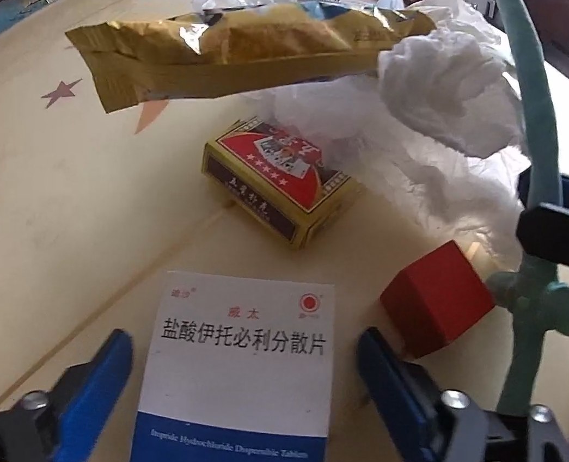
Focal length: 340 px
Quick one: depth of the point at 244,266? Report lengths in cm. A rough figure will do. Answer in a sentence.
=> Relative to the camera, the point at 244,266 sits at a depth of 13 centimeters.
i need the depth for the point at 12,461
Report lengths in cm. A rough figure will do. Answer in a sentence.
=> The distance between the camera and the point at 12,461 comes out to 4 centimeters.
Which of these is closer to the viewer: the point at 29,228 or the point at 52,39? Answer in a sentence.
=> Of the point at 29,228 and the point at 52,39, the shallower in depth is the point at 29,228.
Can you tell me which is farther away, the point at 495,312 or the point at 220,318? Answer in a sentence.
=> Comparing the point at 495,312 with the point at 220,318, the object at greater depth is the point at 495,312.
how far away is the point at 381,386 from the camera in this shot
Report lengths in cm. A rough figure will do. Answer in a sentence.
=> Relative to the camera, the point at 381,386 sits at a depth of 9 centimeters.
